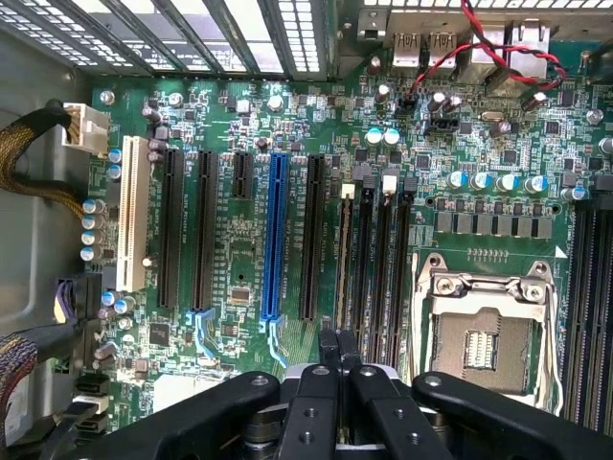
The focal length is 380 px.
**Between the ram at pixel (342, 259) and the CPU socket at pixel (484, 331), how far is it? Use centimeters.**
8.6 cm

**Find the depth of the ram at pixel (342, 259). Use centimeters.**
20.8 cm

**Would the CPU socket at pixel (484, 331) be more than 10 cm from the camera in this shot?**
yes

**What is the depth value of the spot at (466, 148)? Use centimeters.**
20.4 cm

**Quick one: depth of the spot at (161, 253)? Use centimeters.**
21.1 cm

